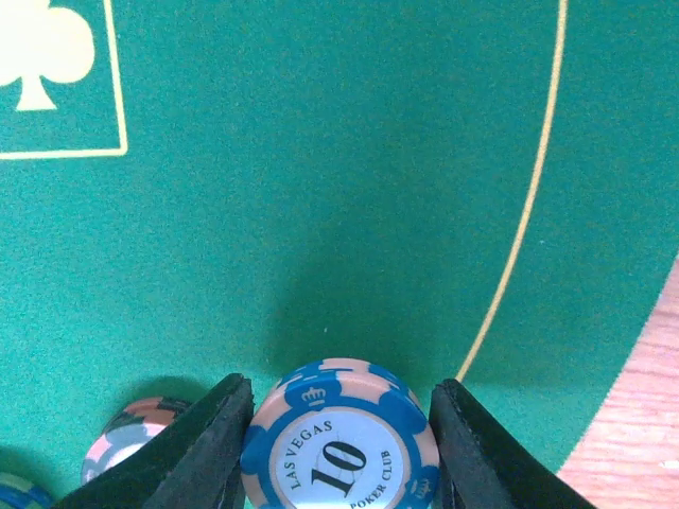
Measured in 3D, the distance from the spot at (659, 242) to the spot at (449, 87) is 6.1 cm.
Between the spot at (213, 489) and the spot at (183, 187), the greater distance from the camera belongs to the spot at (183, 187).
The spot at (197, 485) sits 6.5 cm from the camera.
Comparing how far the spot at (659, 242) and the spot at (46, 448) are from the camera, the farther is the spot at (46, 448).
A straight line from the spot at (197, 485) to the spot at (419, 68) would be 9.1 cm long.
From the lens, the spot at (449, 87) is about 9.1 cm away.
